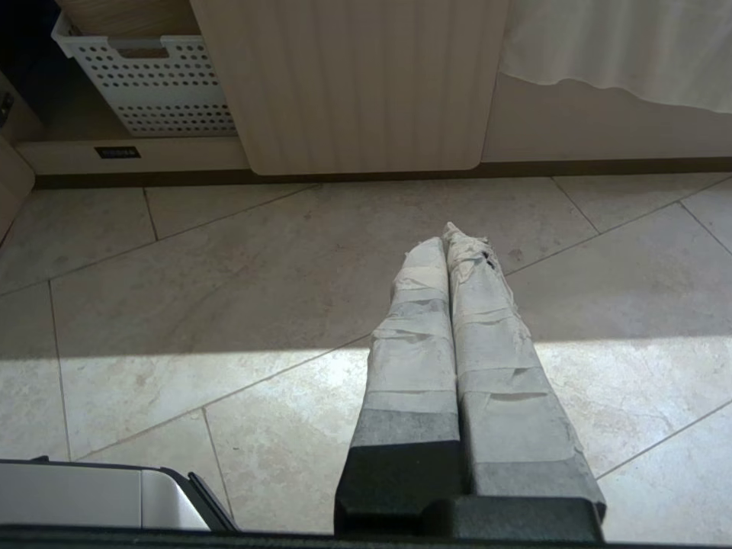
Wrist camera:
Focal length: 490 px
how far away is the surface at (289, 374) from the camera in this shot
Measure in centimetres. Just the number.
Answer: 73.3
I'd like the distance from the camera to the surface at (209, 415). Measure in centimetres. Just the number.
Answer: 71.1
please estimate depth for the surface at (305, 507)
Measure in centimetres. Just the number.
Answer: 63.2
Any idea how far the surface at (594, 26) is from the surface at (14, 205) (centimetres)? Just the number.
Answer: 96.2
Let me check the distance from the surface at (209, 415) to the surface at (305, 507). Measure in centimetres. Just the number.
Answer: 19.2
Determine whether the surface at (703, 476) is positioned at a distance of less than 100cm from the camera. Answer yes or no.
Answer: Yes
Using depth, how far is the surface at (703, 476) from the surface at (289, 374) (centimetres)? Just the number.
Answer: 58.8
